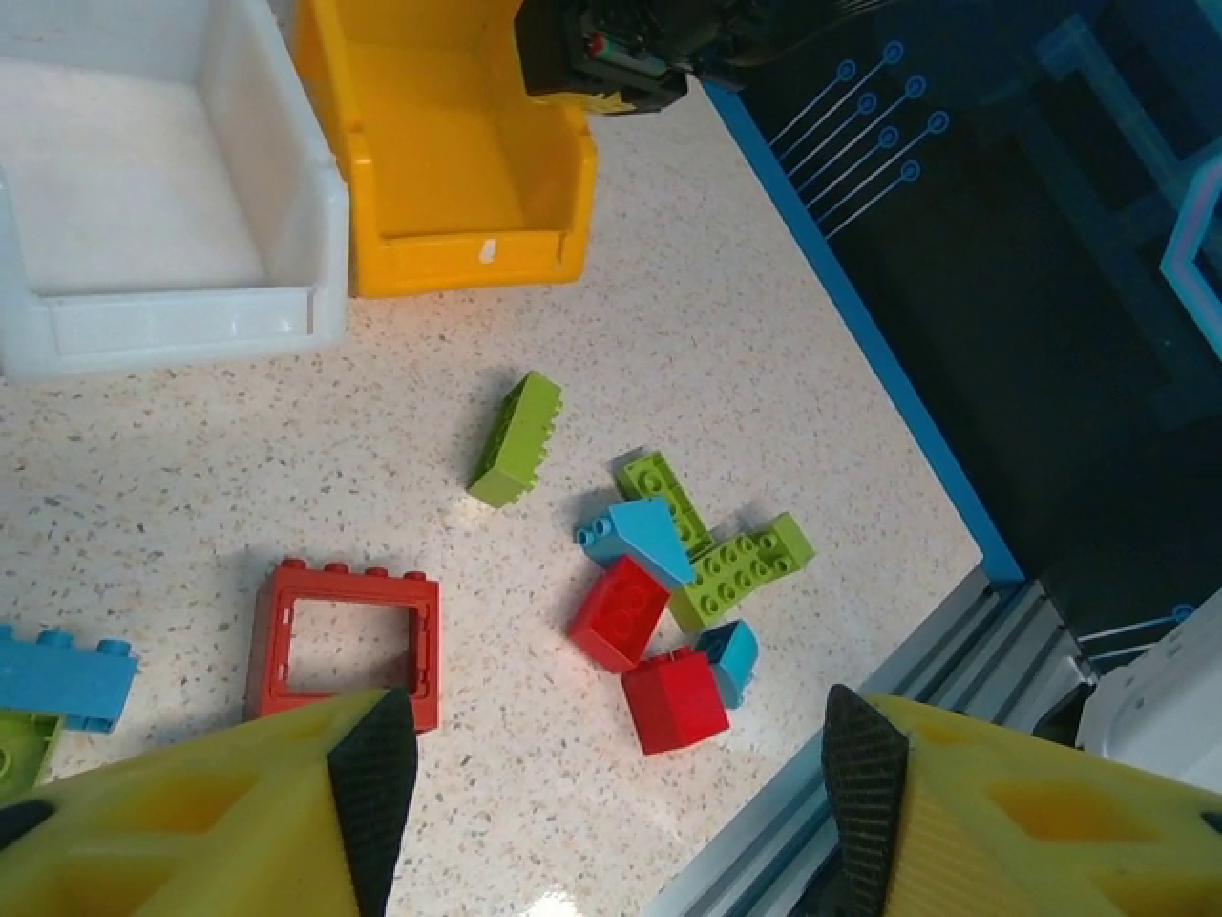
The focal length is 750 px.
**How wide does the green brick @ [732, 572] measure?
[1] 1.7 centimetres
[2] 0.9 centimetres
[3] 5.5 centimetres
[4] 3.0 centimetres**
4

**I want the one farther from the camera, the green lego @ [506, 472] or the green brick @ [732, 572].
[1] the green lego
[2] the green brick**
2

